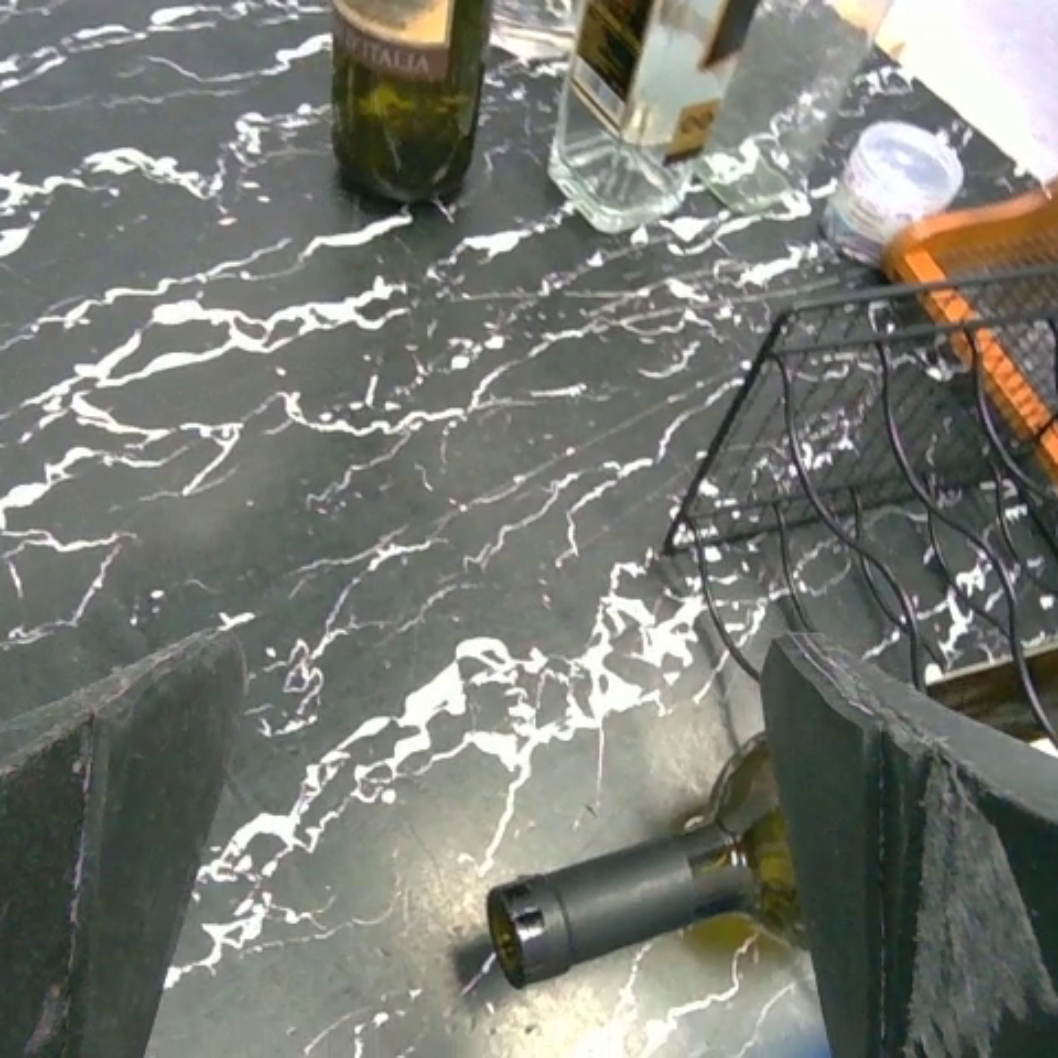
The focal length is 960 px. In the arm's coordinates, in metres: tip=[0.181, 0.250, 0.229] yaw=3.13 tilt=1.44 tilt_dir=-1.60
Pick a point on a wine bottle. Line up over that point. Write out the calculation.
Wine bottle: pixel (622, 900)
Where the gripper would land: (433, 918)
Gap right in the image ≈ 0.052 m
Gap up in the image ≈ -0.006 m
Image right, in the arm's axes = (cos(yaw), sin(yaw)) = (cos(3.13), sin(3.13)) = (-1.000, 0.012)
Image up, in the arm's axes = (-sin(yaw), cos(yaw)) = (-0.012, -1.000)
Move = gap right × image right + gap up × image up = 0.052 × (-1.000, 0.012) + (-0.006) × (-0.012, -1.000) = (-0.052, 0.007) m
New position = tip + move = (0.181, 0.250) + (-0.052, 0.007) = (0.129, 0.257) m
Distance to move = √((-0.052)² + 0.007²) = 0.052 m
Already lined up (within 0.02 m)? 0.052 ≥ 0.02, so no
